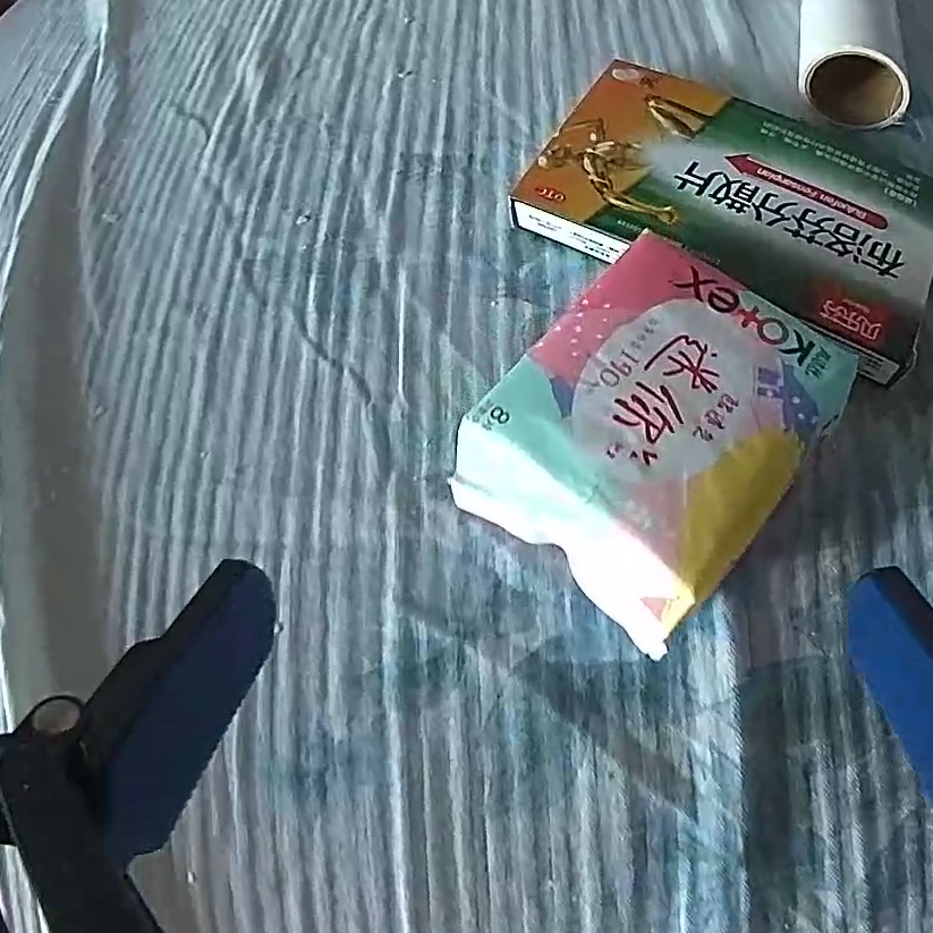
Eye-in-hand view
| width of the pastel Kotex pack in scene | 7.1 cm |
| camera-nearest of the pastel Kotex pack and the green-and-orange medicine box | the pastel Kotex pack |
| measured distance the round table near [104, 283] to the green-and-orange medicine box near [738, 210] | 25.7 cm |
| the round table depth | 25.4 cm |
